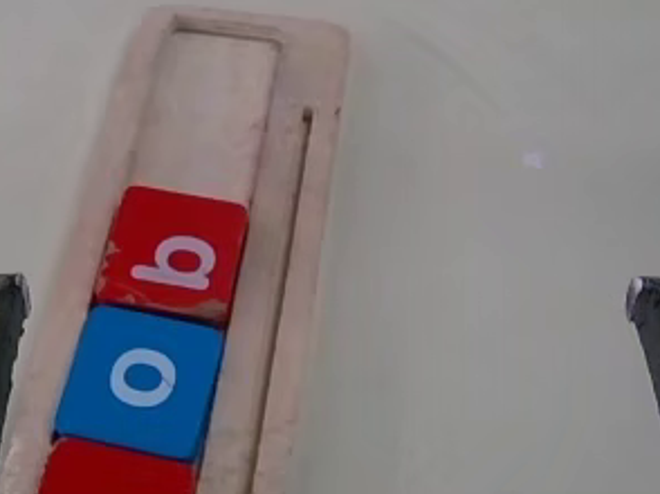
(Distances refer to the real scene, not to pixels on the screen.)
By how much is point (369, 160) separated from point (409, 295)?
0.131 feet

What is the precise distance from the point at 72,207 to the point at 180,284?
0.126ft

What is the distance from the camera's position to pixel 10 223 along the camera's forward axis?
0.211 meters

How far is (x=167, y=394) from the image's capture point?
18.6 cm

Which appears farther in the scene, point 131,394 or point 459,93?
point 459,93

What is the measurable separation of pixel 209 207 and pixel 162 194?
0.012 meters

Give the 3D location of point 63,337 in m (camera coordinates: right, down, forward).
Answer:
(-0.060, 0.020, 0.194)

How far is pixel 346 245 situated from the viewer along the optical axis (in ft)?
0.714

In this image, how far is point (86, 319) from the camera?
0.194 m

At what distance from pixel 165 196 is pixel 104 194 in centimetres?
1.7

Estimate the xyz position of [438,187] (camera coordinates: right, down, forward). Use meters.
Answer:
(0.027, -0.015, 0.229)

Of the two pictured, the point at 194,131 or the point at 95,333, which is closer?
the point at 95,333

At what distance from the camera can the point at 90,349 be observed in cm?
19.0

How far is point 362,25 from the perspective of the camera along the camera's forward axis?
25.5 centimetres

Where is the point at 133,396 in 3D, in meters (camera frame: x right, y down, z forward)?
(-0.042, 0.032, 0.185)

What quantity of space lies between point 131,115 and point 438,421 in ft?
0.360

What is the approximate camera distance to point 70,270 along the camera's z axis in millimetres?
203

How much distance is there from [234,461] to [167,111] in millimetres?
96

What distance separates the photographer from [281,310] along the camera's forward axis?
8.02 inches

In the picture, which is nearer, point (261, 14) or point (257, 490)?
point (257, 490)

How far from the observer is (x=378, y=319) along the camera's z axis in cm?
20.8
